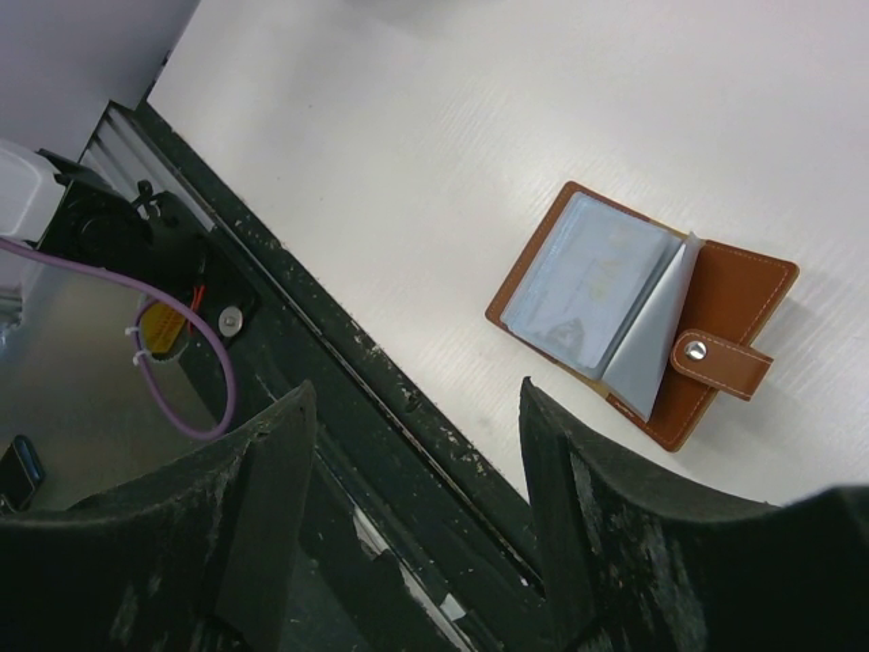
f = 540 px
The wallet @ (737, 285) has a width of 10.2 cm.
